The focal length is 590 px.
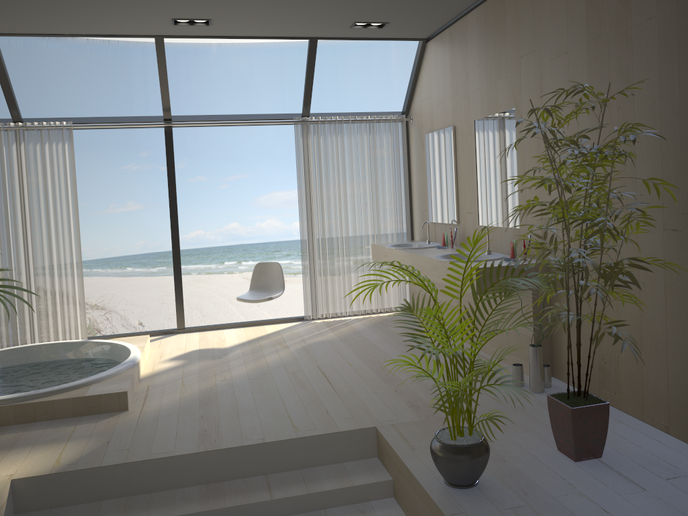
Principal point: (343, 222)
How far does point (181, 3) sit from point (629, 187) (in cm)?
329

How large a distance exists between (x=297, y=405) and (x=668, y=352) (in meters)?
2.10

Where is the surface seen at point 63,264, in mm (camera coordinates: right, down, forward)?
(-2633, 395, 5582)

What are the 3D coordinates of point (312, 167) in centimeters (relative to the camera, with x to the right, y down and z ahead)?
(-32, -56, 608)

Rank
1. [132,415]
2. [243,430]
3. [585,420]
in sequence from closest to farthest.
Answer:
[585,420], [243,430], [132,415]

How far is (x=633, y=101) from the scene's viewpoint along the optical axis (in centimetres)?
310

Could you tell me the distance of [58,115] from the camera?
1451 cm

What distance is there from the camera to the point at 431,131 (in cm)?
580

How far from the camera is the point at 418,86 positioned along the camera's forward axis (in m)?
6.04

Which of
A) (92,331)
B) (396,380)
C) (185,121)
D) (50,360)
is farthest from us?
(92,331)

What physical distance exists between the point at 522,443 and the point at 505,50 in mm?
2733

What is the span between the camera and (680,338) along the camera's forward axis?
2.88 meters

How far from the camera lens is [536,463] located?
9.04ft

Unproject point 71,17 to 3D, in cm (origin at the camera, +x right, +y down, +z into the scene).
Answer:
(-209, -157, 455)

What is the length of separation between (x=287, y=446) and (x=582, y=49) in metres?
2.80

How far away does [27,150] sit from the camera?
544 cm

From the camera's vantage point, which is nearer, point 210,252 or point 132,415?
point 132,415

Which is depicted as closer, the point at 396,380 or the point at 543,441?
the point at 543,441

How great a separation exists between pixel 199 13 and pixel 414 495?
3.73m

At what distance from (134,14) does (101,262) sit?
462 inches

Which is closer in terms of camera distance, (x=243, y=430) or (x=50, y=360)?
(x=243, y=430)

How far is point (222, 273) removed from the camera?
16.1 m

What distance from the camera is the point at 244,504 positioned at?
2.85m
